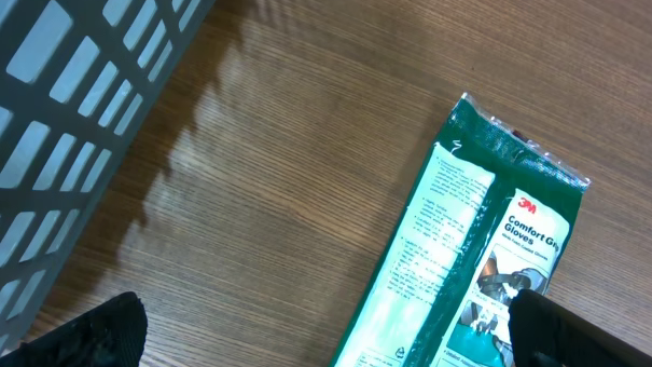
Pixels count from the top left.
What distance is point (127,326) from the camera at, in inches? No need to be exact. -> 3 inches or so.
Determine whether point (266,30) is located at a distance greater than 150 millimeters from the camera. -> yes
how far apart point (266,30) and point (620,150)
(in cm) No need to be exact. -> I'd say 32 centimeters.
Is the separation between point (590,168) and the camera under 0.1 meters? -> no
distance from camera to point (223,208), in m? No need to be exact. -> The camera is 0.25 meters from point (223,208).
